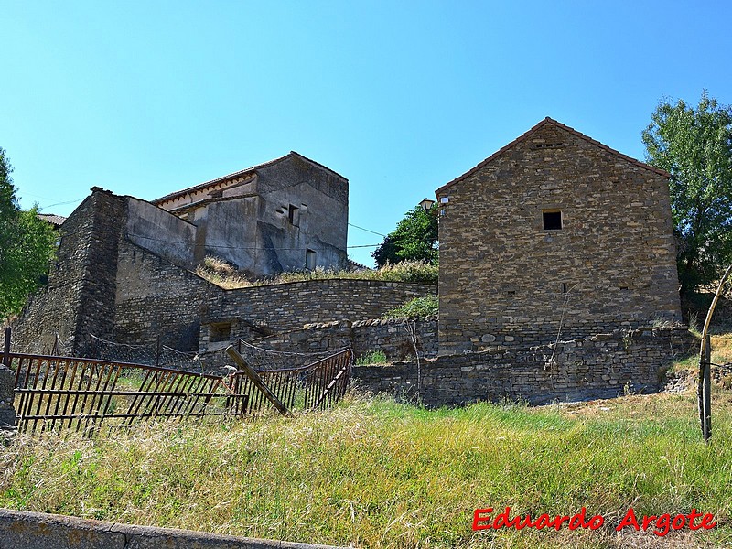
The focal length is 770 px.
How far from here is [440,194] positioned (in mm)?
20438

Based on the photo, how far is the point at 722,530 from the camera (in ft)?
21.2

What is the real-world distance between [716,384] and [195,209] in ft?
66.5

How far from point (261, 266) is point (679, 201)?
1547 cm

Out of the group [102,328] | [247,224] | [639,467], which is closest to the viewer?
[639,467]

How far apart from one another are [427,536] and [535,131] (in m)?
16.1

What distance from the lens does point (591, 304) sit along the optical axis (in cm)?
1891

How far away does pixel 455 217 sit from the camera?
20.2 metres

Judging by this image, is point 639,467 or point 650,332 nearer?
point 639,467

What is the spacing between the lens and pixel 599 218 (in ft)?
64.0

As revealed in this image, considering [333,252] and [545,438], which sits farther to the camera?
[333,252]

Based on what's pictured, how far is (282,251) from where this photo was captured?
31.5m

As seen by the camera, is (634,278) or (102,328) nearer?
(634,278)

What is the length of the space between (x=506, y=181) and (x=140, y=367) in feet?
45.5

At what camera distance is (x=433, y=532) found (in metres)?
6.01

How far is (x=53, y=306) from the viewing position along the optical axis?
25656 mm

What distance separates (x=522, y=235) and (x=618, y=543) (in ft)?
46.2

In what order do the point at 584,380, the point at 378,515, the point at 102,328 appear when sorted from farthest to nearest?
1. the point at 102,328
2. the point at 584,380
3. the point at 378,515

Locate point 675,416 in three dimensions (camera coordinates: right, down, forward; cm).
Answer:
(472, 217, 1180)

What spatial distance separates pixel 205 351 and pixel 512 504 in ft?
50.8

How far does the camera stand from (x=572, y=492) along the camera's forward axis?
7004 millimetres

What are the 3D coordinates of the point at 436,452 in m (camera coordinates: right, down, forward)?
(0.72, 1.81, 7.87)

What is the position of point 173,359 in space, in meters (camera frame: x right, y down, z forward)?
(-5.59, 2.45, 22.47)
